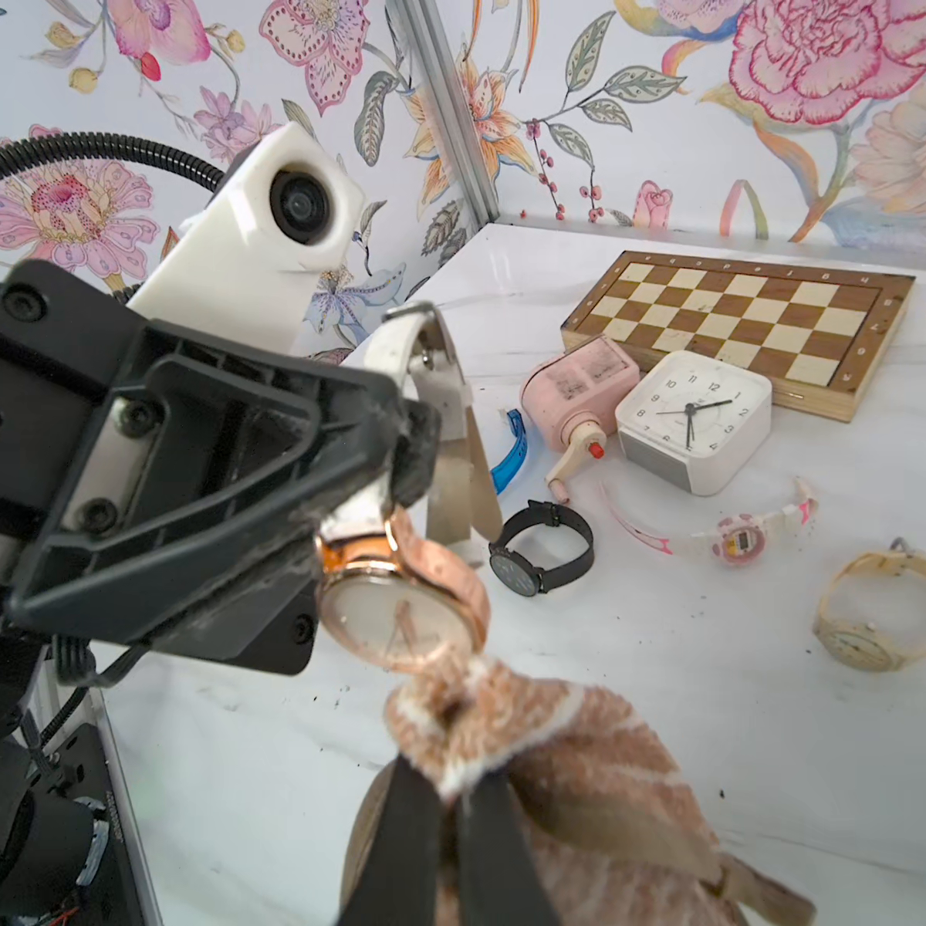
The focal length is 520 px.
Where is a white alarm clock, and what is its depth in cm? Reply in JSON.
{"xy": [694, 416], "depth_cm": 37.8}
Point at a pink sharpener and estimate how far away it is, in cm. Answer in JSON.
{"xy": [576, 390], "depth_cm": 41.6}
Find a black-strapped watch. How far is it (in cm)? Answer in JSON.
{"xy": [529, 580], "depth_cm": 36.2}
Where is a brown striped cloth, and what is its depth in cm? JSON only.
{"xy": [452, 721], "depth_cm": 7.9}
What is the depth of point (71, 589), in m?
0.09
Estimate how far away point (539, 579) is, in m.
0.36
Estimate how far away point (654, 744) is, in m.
0.09
